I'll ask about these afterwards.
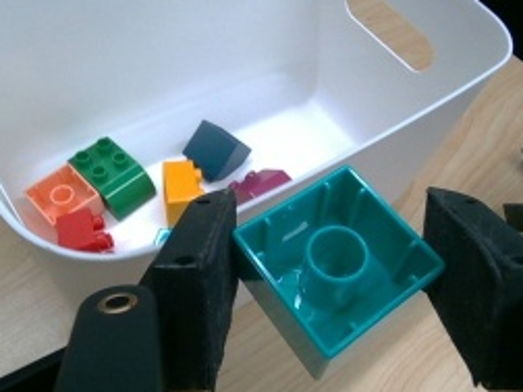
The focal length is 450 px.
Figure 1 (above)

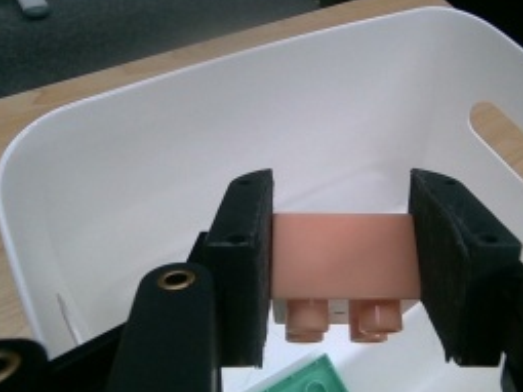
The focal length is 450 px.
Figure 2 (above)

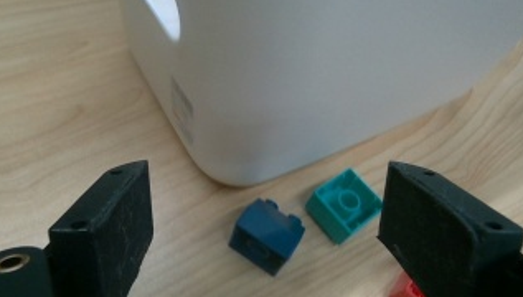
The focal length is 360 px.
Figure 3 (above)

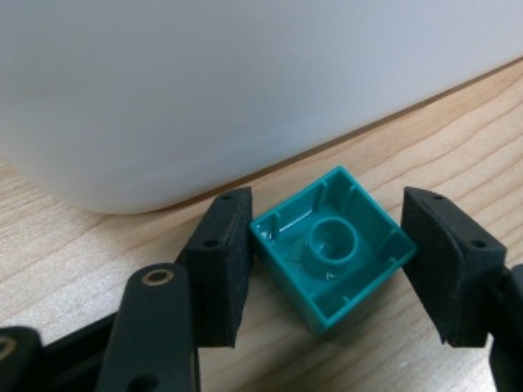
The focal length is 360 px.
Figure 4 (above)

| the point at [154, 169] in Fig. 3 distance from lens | 9 in |
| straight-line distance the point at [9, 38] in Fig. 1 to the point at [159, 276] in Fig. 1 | 9 in |
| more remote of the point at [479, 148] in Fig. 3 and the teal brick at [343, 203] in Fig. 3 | the point at [479, 148] in Fig. 3 |
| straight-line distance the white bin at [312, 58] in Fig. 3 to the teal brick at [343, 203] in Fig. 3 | 4 in |
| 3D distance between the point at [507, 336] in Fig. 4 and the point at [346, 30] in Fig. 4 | 3 in |
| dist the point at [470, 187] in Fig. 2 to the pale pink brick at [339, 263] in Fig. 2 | 9 in |
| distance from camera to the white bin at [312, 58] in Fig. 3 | 5 in |
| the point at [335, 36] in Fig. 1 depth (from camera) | 14 in |
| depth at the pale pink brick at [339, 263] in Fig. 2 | 4 in |
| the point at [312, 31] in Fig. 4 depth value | 3 in |
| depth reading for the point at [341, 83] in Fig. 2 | 10 in |
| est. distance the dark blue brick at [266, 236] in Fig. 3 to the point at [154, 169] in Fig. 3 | 3 in |
